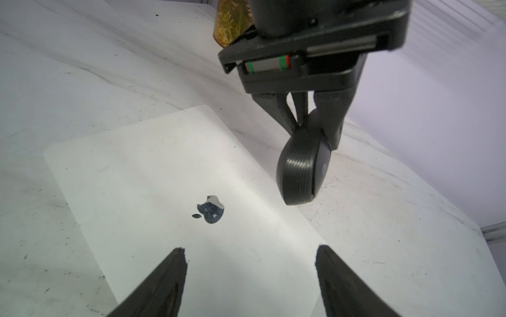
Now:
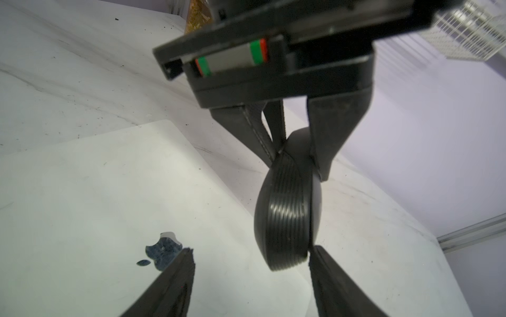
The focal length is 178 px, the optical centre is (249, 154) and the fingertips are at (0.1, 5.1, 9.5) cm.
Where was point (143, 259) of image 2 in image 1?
[196, 213]
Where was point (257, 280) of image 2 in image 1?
[285, 239]
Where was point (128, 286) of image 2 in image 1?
[186, 231]
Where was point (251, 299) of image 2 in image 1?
[280, 253]
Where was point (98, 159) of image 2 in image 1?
[157, 137]
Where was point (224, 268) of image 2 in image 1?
[258, 227]
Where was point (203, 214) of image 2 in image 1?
[239, 184]
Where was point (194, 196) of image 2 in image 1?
[231, 169]
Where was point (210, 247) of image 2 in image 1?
[246, 210]
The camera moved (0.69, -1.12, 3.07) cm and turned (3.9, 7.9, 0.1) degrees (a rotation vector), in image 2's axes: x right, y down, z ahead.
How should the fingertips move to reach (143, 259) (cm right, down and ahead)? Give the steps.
Match in image 1: (196, 213)
Lens distortion: small
With the camera's turn undone = (196, 213) rotated by (-3.9, -7.9, -0.1) degrees = (166, 231)
Shift in y = 231 - 259 = -28 px
Pixels from centre = 231 - 154 = 77 px
Depth = (focal length * move down - pixels from centre * move ahead) / shift = (178 * (-1.12) - 77 * 3.07) / (-28) = (-199.36 - 236.39) / (-28) = -435.75 / (-28) = 15.6 cm
Right of the camera: about -9.4 cm
Down from the camera: about 8.6 cm
From the fingertips = (right, down, depth) - fingertips = (-9.4, 8.6, 15.6) - (0.1, 5.1, 9.5) = (-9.5, 3.5, 6.1) cm
Between the fingers? no
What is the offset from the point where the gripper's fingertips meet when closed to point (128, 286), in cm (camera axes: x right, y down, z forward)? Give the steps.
Match in image 1: (186, 231)
Lens distortion: small
With the camera's turn undone = (186, 231) rotated by (-3.9, -7.9, -0.1) degrees = (154, 251)
Shift in y = 251 - 286 = -35 px
Pixels from centre = 251 - 154 = 97 px
Depth = (focal length * move down - pixels from centre * move ahead) / shift = (178 * (-1.12) - 97 * 3.07) / (-35) = (-199.36 - 297.79) / (-35) = -497.15 / (-35) = 14.2 cm
Right of the camera: about -9.7 cm
Down from the camera: about 9.8 cm
From the fingertips = (right, down, depth) - fingertips = (-9.7, 9.8, 14.2) - (0.1, 5.1, 9.5) = (-9.8, 4.7, 4.7) cm
Between the fingers? no
